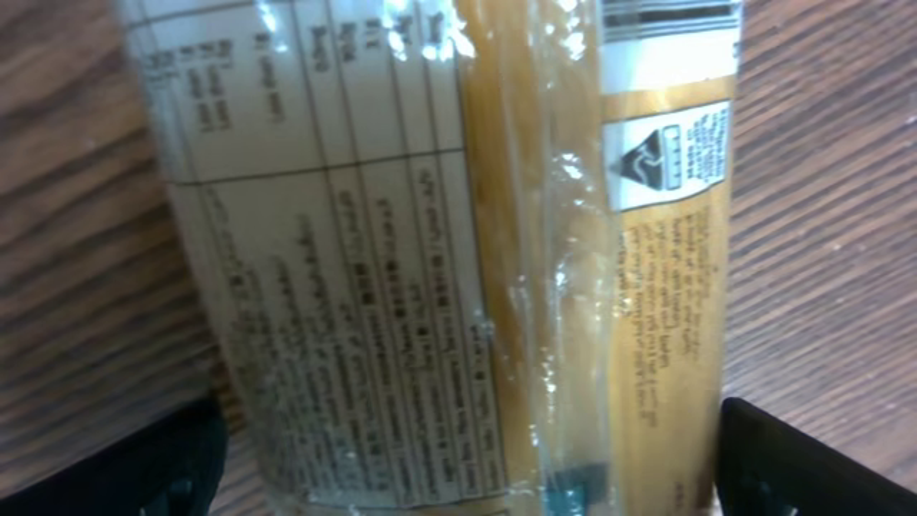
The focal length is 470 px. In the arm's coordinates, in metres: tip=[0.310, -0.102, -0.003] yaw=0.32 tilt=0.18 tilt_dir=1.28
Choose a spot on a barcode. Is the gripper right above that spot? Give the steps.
Barcode: at (632, 23)
Spot straight below the gripper: (455, 423)
Error right in the image: about 0.019 m
Error up in the image: about 0.072 m
Image right, in the arm's axes = (cos(yaw), sin(yaw)) = (cos(0.32), sin(0.32)) = (0.949, 0.315)
Image up, in the arm's axes = (-sin(yaw), cos(yaw)) = (-0.315, 0.949)
Move = error right * image right + error up * image up = 0.019 * (0.949, 0.315) + 0.072 * (-0.315, 0.949) = (-0.005, 0.074) m
Goal = tip + move = (0.310, -0.102) + (-0.005, 0.074) = (0.305, -0.028) m
Distance to move = sqrt((-0.005)^2 + 0.074^2) = 0.074 m
Lined up (within 0.02 m)? 0.074 >= 0.02, so no
